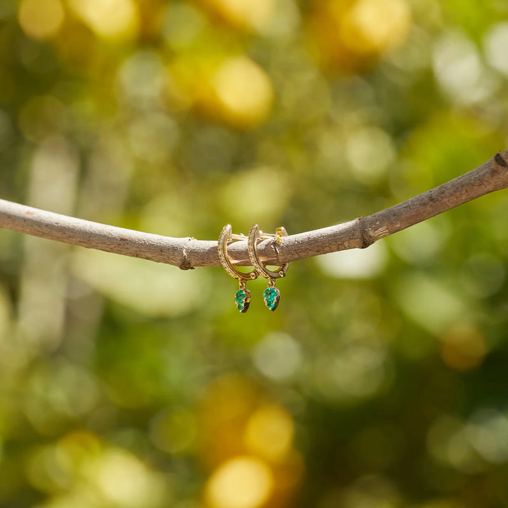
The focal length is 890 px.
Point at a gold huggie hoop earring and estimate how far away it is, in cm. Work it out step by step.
Pixel: (263, 270)
Edge pixels: (256, 224), (274, 310)
Size in the image = √((274 − 256)² + (310 − 224)²) = 88 px
True size ≈ 2.1 cm
Depth = focal length × true size ÷ size in the image = 890 × 2.1 ÷ 88 = 21.2 cm
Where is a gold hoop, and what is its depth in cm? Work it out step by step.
Pixel: (232, 270)
Edge pixels: (226, 224), (246, 311)
Size in the image = √((246 − 226)² + (311 − 224)²) = 89 px
True size ≈ 2.1 cm
Depth = focal length × true size ÷ size in the image = 890 × 2.1 ÷ 89 = 21.0 cm
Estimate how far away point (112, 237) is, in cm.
18.5
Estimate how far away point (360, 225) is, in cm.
17.9
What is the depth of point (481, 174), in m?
0.171
